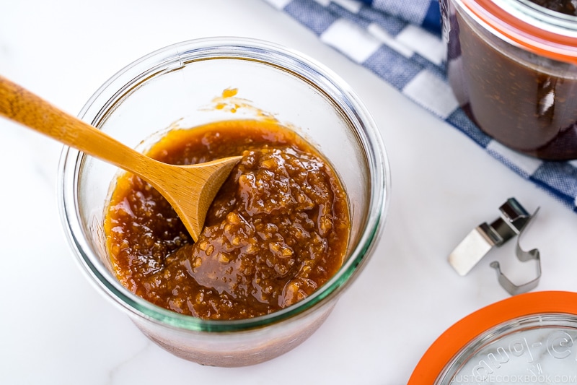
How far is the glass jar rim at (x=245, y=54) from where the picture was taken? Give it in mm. ~347mm
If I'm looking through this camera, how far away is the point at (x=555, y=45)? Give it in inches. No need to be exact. ~12in
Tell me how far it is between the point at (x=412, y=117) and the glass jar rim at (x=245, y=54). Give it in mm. ~80mm
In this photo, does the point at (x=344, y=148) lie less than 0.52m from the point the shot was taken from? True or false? True
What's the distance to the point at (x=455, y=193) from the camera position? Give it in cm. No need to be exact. ~38cm
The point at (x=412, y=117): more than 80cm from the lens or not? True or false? False
